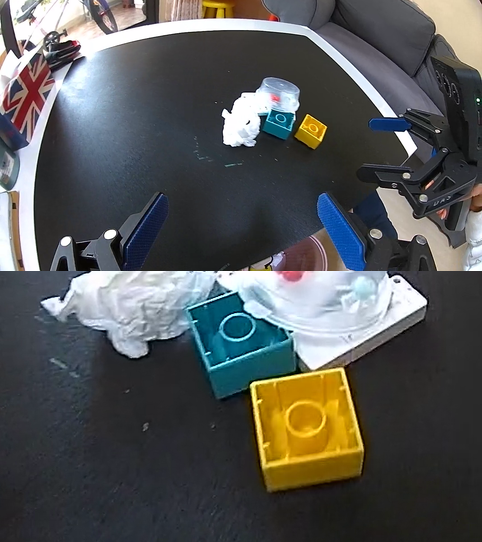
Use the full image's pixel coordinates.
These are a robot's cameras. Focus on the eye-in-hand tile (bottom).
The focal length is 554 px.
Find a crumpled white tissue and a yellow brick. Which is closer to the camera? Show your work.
Crumpled white tissue: pixel (143, 292), depth ≈ 20.0 cm
Yellow brick: pixel (307, 429), depth ≈ 17.9 cm
Depths: 17.9 < 20.0
Closer to the camera: yellow brick
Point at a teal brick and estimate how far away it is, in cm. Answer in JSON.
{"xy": [239, 343], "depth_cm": 19.4}
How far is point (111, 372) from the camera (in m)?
0.219
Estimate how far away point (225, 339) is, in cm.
19.4
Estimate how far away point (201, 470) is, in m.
0.193
